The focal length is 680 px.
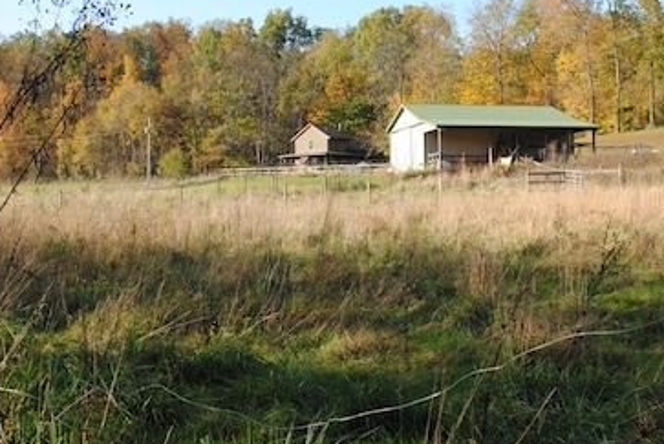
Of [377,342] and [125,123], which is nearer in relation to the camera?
[377,342]

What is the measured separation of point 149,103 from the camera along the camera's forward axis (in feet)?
208

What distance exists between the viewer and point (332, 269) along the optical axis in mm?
6994

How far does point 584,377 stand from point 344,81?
66822mm

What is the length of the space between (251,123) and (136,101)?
10947mm

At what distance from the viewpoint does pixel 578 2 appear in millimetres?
55763

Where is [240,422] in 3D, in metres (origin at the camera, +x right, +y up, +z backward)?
(-0.46, -1.01, -3.55)

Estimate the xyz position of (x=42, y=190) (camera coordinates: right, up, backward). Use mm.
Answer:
(-6534, 735, -15567)

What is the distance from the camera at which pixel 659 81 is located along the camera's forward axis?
6083cm

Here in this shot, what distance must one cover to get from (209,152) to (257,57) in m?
11.5

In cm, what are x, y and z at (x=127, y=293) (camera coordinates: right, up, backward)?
(-163, -56, -554)

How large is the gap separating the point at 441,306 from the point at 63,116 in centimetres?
355

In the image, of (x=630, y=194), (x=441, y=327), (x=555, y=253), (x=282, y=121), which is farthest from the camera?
(x=282, y=121)

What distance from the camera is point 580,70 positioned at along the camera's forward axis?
56.4m

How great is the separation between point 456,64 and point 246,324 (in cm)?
5765

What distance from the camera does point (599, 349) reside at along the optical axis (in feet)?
15.6

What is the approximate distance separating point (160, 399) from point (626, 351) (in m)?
3.13

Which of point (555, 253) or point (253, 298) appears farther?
point (555, 253)

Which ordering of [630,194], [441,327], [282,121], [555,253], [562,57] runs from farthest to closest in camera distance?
[282,121] → [562,57] → [630,194] → [555,253] → [441,327]

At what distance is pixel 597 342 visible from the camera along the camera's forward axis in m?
4.91

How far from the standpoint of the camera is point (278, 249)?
804 centimetres

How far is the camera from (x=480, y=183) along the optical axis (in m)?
24.0

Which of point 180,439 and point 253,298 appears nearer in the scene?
point 180,439
